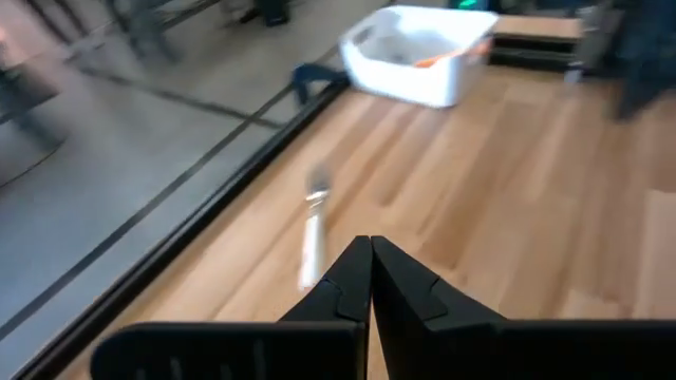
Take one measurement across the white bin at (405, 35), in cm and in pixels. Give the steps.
Physical size: about 21.3 cm
Edges: (342, 50), (485, 61)
Size in the image = sqrt((485 - 342)^2 + (61 - 50)^2) = 143 px
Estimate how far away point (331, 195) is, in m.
0.416
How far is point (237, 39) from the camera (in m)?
3.376
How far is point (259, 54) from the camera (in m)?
3.055
